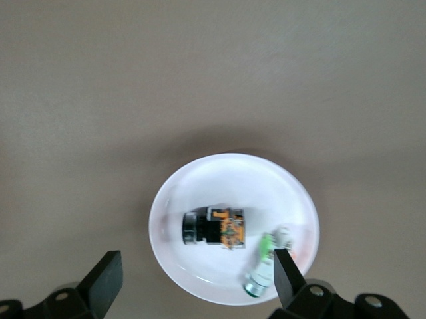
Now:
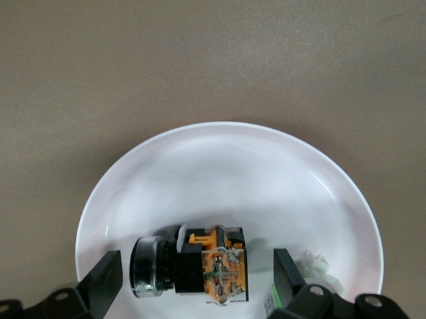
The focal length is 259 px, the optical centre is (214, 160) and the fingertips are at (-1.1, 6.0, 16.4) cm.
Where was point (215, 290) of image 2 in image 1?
[227, 241]
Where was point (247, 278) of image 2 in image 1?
[245, 235]
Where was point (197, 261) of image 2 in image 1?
[217, 225]
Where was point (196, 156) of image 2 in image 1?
[217, 169]
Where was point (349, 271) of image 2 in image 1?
[301, 235]
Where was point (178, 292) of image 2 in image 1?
[207, 242]
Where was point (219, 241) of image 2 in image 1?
[230, 215]
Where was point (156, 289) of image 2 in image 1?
[195, 240]
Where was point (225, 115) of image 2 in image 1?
[236, 146]
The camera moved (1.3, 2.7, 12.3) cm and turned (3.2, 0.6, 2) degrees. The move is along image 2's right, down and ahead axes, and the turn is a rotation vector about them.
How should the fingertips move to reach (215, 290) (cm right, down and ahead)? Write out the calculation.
Match in image 1: (227, 241)
Lens distortion: small
Without the rotation = (227, 241) rotated by (-3.2, -0.6, -2) degrees = (228, 257)
Disparity in y = 257 - 290 = -33 px
Pixels from centre = 257 - 160 = 97 px
Depth = (focal length * move down - pixels from centre * move ahead) / disparity = (259 * 2.7 - 97 * 12.3) / (-33) = (699.3 - 1193.1) / (-33) = -493.8 / (-33) = 15.0 cm
Right of the camera = (x - centre x) * depth / focal length = (215 - 214) * 15.0 / 259 = 0.1 cm
Down from the camera = (y - centre y) * depth / focal length = (290 - 160) * 15.0 / 259 = 7.5 cm
From the fingertips = (right, down, depth) - fingertips = (0.1, 7.5, 15.0) - (-1.1, 6.0, 16.4) = (1.2, 1.5, -1.4) cm
Would the fingertips close on that exact spot? maybe
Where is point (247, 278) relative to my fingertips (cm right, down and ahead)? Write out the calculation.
Match in image 1: (245, 235)
Lens distortion: small
Without the rotation = (245, 235) rotated by (-3.2, -0.6, -2) degrees = (246, 250)
Disparity in y = 250 - 278 = -28 px
Pixels from centre = 250 - 160 = 90 px
Depth = (focal length * move down - pixels from centre * move ahead) / disparity = (259 * 2.7 - 90 * 12.3) / (-28) = (699.3 - 1107) / (-28) = -407.7 / (-28) = 14.6 cm
Right of the camera = (x - centre x) * depth / focal length = (247 - 214) * 14.6 / 259 = 1.9 cm
Down from the camera = (y - centre y) * depth / focal length = (278 - 160) * 14.6 / 259 = 6.7 cm
From the fingertips = (right, down, depth) - fingertips = (1.9, 6.7, 14.6) - (-1.1, 6.0, 16.4) = (3.0, 0.7, -1.8) cm
Would the fingertips close on that exact spot? maybe
